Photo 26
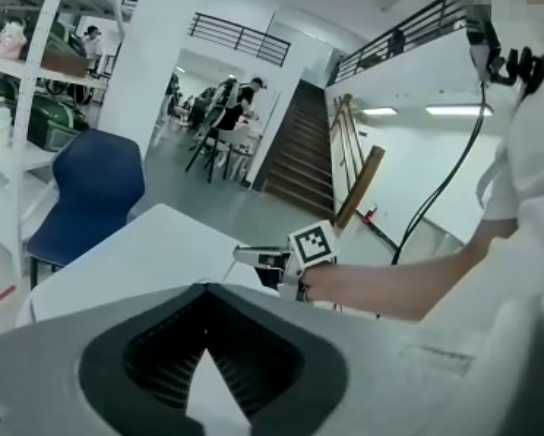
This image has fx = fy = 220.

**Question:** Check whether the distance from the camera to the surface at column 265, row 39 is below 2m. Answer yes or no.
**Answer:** no

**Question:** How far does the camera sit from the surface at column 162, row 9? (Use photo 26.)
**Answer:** 0.68m

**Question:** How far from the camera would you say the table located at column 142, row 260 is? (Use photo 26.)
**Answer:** 0.55m

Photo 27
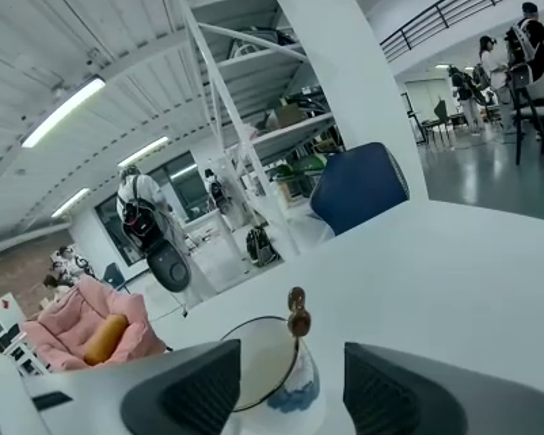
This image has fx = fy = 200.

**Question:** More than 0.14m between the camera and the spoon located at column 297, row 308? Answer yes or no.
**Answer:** no

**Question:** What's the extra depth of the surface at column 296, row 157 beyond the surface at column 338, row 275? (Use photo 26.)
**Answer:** 3.37m

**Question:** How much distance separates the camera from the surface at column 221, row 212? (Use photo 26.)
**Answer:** 2.22m

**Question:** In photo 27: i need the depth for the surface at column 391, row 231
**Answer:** 0.38m

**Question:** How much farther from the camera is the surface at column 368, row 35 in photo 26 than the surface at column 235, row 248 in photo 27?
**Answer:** 2.51m

